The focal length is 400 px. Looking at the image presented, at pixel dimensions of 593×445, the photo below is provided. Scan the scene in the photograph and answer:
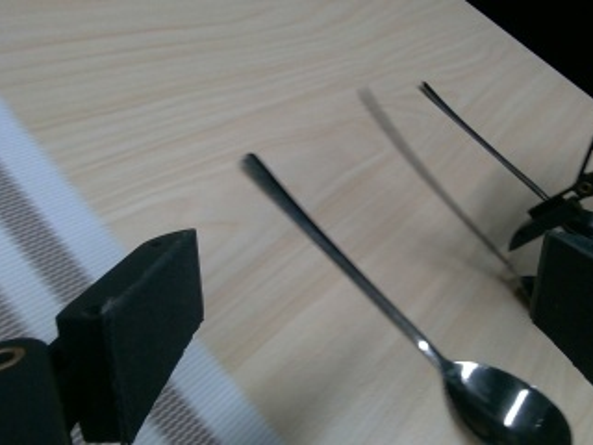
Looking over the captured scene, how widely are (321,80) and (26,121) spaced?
0.17 m

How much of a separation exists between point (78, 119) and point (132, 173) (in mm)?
37

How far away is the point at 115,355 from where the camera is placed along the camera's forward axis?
0.06 metres

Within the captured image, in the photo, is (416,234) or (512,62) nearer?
(416,234)

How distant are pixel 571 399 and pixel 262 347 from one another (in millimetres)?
152

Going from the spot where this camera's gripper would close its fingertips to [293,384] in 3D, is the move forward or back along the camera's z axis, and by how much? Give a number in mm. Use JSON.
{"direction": "forward", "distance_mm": 35}

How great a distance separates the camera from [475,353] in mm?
180

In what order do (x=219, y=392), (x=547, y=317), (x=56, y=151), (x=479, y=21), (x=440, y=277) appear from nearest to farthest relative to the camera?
1. (x=547, y=317)
2. (x=219, y=392)
3. (x=56, y=151)
4. (x=440, y=277)
5. (x=479, y=21)

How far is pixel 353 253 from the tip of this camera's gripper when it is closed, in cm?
8.0

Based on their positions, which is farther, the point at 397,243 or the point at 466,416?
the point at 397,243

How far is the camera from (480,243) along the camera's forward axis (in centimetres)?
22.5

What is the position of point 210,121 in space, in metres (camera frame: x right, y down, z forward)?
(-0.044, -0.053, 0.215)

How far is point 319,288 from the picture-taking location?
0.17 meters

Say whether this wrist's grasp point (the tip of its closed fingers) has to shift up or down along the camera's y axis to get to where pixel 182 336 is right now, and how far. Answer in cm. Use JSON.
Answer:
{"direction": "down", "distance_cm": 1.7}

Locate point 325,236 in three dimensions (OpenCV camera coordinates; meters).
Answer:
(0.014, 0.007, 0.191)

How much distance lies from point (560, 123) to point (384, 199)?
25.8cm

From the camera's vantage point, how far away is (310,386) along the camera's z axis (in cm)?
14.9

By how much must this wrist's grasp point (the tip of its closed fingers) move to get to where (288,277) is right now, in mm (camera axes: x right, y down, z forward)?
(-23, 16, 61)

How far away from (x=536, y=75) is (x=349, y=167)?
31.7cm

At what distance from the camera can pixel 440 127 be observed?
0.28 meters

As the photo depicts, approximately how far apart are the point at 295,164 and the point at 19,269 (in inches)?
4.99

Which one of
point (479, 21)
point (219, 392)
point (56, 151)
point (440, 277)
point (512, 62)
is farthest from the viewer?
point (479, 21)

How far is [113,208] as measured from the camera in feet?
0.55

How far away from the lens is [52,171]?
0.17 metres

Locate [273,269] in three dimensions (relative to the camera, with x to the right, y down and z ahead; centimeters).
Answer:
(-0.9, 2.0, 17.4)

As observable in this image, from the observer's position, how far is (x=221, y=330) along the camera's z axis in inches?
5.98
